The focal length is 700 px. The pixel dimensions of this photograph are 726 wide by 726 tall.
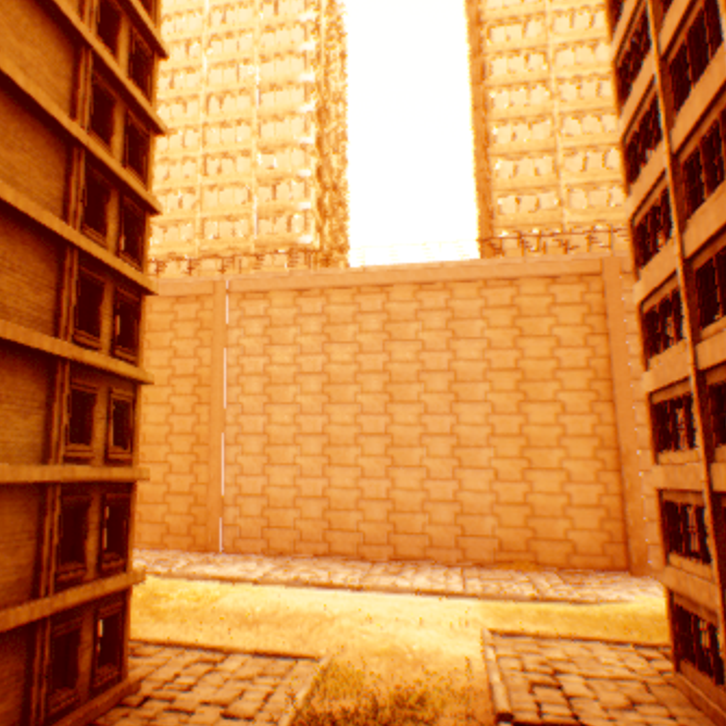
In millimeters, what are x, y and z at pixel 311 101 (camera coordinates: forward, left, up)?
(61240, 4887, 23614)

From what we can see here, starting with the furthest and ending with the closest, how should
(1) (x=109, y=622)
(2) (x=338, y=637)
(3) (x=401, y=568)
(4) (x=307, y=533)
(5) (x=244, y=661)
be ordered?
(4) (x=307, y=533)
(3) (x=401, y=568)
(2) (x=338, y=637)
(5) (x=244, y=661)
(1) (x=109, y=622)

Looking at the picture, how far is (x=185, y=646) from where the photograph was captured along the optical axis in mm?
25961

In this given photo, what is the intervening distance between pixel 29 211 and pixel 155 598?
21.6m

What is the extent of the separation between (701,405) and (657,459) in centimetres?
507

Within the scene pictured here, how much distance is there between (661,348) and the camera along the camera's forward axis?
23.3 m

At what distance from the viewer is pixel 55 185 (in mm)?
16986

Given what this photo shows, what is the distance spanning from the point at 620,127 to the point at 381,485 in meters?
26.2

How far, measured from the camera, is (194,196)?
59.7m

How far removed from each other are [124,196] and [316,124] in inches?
1743

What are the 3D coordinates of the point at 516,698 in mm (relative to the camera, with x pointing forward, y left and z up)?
(20799, -3936, -9143)

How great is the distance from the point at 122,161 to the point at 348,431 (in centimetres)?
2778

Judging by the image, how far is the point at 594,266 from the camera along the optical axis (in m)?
45.6

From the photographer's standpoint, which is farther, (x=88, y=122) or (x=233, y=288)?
(x=233, y=288)

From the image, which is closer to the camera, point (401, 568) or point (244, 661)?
point (244, 661)

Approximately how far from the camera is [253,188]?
58814mm

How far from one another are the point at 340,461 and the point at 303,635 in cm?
1823

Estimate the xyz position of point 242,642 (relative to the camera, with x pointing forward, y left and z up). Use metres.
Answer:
(27.34, 4.89, -10.79)

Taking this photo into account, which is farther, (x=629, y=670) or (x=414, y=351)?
(x=414, y=351)

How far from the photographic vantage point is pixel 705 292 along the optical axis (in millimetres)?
20197

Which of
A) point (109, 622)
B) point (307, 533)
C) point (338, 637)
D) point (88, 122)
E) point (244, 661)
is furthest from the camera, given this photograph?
point (307, 533)

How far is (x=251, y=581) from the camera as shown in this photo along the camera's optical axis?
34940 mm

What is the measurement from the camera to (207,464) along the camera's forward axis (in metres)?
46.4
